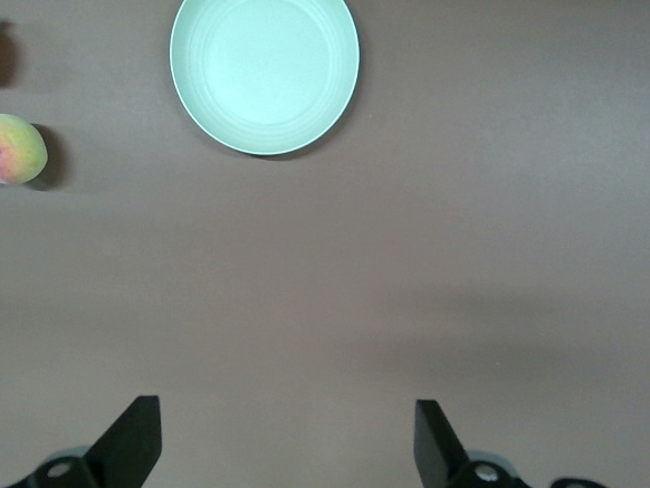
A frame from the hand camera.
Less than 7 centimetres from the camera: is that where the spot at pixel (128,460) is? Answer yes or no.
No

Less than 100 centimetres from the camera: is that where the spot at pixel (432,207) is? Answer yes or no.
Yes

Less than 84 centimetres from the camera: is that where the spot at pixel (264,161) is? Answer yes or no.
Yes

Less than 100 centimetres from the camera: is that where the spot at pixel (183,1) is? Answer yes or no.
Yes

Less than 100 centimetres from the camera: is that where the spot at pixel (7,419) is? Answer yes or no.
Yes

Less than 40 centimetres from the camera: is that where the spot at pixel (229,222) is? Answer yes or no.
No

